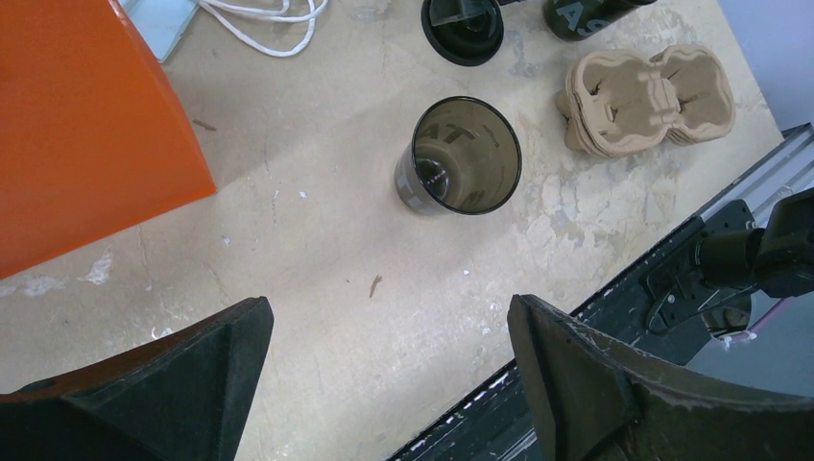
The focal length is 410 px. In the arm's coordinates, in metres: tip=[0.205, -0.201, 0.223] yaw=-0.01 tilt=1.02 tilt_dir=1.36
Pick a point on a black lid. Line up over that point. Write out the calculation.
Black lid: at (467, 38)
Spot straight below the gripper: (323, 301)
Gap right in the image ≈ 0.125 m
Gap up in the image ≈ 0.253 m
Image right, in the arm's axes = (cos(yaw), sin(yaw)) = (cos(-0.01), sin(-0.01)) = (1.000, -0.010)
Image up, in the arm's axes = (-sin(yaw), cos(yaw)) = (0.010, 1.000)
Move = gap right × image right + gap up × image up = 0.125 × (1.000, -0.010) + 0.253 × (0.010, 1.000) = (0.128, 0.252) m
Target = tip + move = (0.205, -0.201) + (0.128, 0.252) = (0.333, 0.051) m
Distance to move = √(0.128² + 0.252²) = 0.283 m
Lined up to begin with (within 0.02 m)? 0.283 ≥ 0.02, so no
